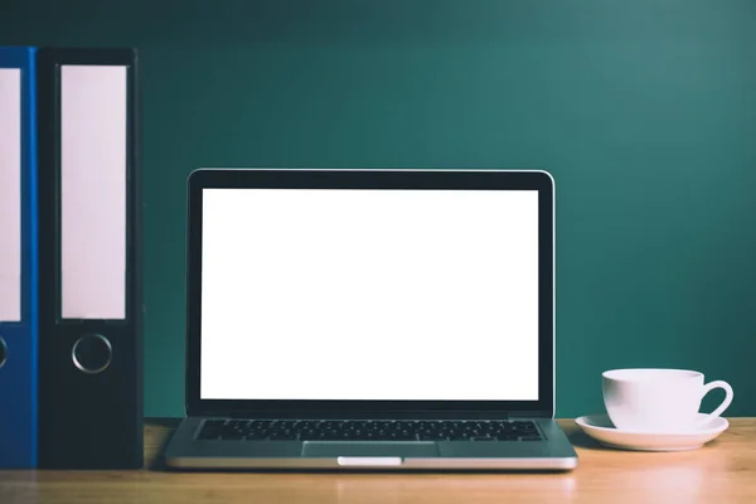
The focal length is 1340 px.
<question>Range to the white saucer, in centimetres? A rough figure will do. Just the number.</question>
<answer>113</answer>
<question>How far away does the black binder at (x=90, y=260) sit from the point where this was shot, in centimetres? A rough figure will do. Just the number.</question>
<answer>106</answer>
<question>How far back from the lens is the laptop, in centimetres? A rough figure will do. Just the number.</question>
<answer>119</answer>
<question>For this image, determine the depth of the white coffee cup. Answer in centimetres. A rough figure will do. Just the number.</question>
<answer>115</answer>
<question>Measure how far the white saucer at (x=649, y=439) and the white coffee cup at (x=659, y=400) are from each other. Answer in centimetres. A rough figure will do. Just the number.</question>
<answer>4</answer>
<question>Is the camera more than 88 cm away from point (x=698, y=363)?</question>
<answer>yes</answer>
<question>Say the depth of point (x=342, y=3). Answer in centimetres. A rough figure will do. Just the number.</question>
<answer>130</answer>
